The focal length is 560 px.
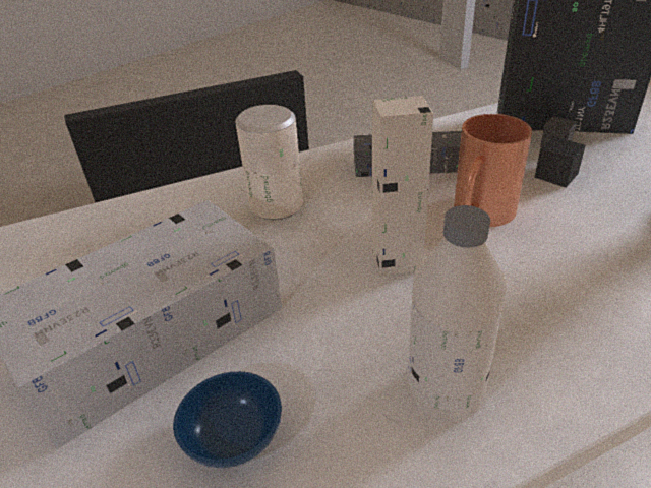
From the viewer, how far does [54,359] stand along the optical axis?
42.3cm

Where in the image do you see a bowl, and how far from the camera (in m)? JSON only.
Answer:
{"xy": [228, 419], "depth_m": 0.460}

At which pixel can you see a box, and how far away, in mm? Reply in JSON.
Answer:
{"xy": [400, 182], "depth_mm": 521}

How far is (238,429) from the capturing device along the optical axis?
45.1 centimetres

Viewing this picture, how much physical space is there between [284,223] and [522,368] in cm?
32.3

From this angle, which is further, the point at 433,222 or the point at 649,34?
the point at 649,34

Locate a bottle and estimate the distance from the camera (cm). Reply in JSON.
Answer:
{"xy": [455, 318], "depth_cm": 37.7}

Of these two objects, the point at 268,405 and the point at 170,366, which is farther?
the point at 170,366

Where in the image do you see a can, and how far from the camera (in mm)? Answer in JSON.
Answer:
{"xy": [271, 161], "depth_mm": 628}

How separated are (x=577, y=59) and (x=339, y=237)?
1.413 ft

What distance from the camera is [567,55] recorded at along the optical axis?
75.7 cm

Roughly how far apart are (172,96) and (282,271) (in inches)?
62.15

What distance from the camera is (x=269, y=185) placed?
0.648 m

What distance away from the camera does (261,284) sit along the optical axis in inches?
20.66

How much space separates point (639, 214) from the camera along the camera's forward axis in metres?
0.654

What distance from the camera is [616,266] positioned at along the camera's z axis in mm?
582

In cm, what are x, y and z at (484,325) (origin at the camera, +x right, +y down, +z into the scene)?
(11.1, 5.7, 38.4)

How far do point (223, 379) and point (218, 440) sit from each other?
0.047 m

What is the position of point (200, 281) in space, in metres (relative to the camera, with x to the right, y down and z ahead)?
(-0.105, 0.031, 0.482)

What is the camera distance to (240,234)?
1.744ft
